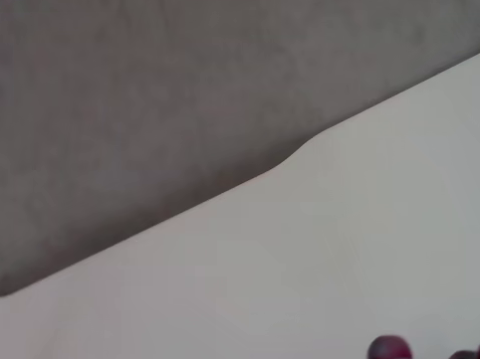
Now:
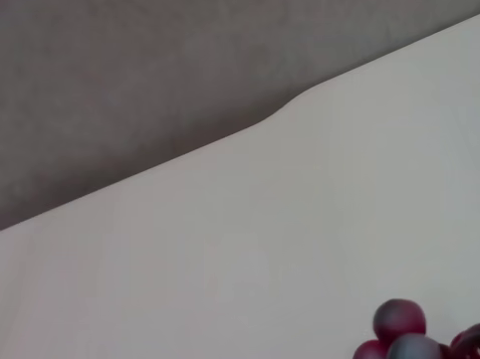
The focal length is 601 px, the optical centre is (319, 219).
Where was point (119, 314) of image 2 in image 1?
[151, 356]
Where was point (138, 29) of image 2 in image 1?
[158, 91]
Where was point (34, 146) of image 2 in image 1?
[66, 201]
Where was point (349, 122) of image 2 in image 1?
[354, 166]
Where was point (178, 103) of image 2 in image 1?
[197, 155]
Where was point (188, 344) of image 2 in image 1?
out of view
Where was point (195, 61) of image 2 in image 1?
[210, 116]
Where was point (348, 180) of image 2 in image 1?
[355, 221]
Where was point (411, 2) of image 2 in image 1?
[406, 51]
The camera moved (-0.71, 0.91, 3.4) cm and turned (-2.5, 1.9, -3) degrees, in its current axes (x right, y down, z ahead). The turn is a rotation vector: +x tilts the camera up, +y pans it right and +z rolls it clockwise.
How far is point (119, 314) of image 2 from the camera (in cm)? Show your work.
Match in image 1: (151, 356)
Lens distortion: small
Corrected for the turn = (151, 356) rotated by (2.5, -1.9, 3) degrees = (125, 320)
Shift in x = 125 - 119 = 6 px, too small to triangulate
Estimated depth ~ 39.6 cm
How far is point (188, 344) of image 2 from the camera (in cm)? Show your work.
Match in image 1: out of view, so can't triangulate
Estimated depth ~ 34.6 cm
